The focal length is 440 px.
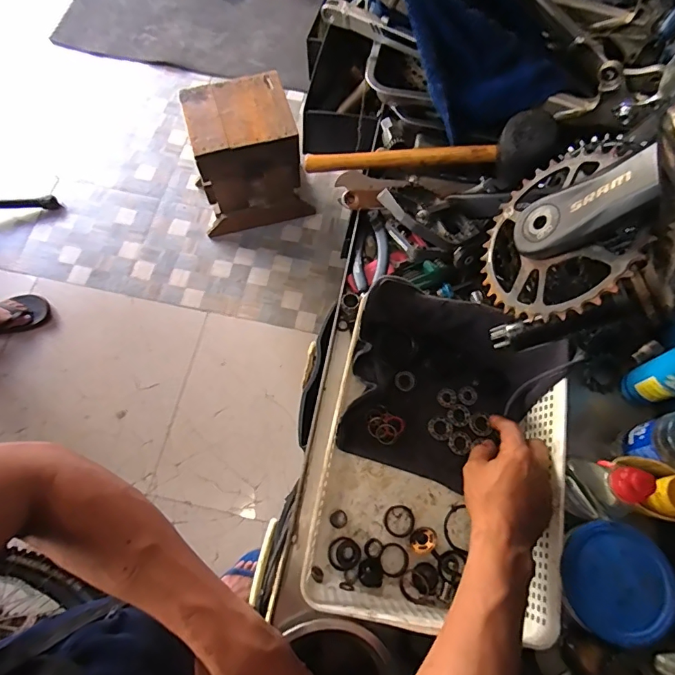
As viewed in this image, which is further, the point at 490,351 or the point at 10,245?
the point at 10,245

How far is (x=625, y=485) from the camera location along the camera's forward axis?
39.6cm

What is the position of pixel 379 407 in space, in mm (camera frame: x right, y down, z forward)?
(51, 85, 541)

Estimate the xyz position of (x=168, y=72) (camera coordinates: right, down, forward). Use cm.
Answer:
(-67.3, -105.2, 177.3)

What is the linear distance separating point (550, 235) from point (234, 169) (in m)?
1.19

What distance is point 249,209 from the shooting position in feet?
5.03

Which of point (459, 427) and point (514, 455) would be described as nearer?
point (514, 455)

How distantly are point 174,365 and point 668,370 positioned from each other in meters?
1.30

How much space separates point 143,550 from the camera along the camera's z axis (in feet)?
1.18

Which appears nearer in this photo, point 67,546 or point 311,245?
point 67,546

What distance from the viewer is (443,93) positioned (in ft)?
1.93

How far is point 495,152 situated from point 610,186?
0.34 m

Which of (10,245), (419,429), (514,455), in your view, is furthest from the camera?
(10,245)

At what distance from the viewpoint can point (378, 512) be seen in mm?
512

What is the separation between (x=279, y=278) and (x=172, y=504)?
0.79 meters

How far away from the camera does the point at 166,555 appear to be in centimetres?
36.5

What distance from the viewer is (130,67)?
1.79 m

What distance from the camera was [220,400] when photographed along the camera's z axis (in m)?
1.41

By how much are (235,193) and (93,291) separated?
581 mm

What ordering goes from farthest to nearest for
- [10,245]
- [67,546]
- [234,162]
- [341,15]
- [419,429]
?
[10,245]
[234,162]
[341,15]
[419,429]
[67,546]

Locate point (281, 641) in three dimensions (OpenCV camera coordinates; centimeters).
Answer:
(-4.9, 26.3, 38.2)

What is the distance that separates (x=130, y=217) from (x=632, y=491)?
1.67 m

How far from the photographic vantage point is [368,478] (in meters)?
0.52
